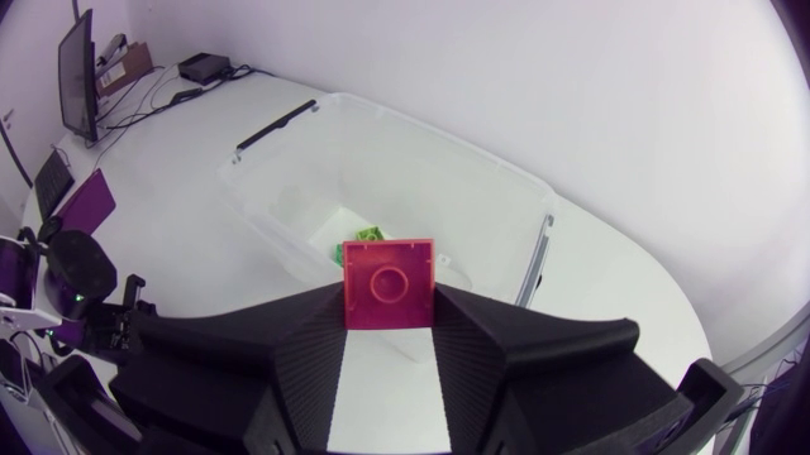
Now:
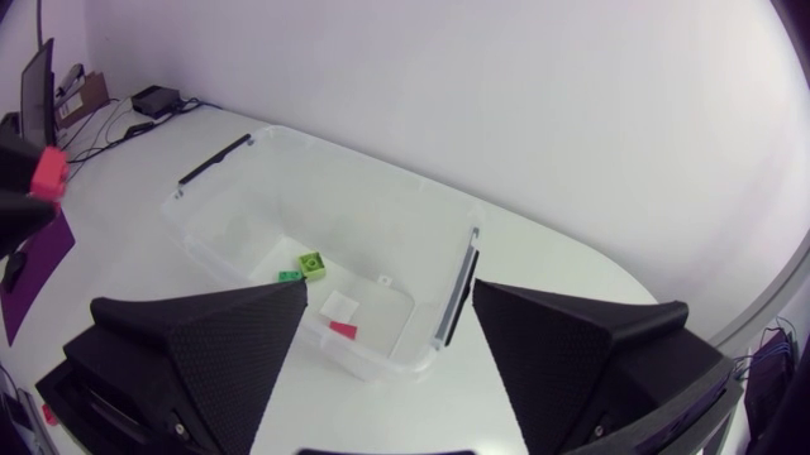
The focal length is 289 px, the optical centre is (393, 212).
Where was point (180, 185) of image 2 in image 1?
[238, 150]
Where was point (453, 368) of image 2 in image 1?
hidden
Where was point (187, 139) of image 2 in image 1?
[240, 105]
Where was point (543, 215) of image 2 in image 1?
[599, 208]
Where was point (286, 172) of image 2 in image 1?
[351, 142]
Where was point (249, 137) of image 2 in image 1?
[314, 103]
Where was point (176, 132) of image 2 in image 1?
[227, 98]
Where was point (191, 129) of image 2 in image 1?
[244, 95]
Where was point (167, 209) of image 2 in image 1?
[224, 174]
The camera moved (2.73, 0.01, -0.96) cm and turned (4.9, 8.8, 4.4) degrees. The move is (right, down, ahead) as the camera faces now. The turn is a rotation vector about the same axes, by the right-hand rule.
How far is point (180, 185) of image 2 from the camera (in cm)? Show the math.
Same point in image 1: (238, 150)
Lens distortion: too large to triangulate
Depth by eye ≈ 23.4 cm
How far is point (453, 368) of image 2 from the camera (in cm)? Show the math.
Same point in image 1: hidden, so can't triangulate
Depth by eye ≈ 32.1 cm
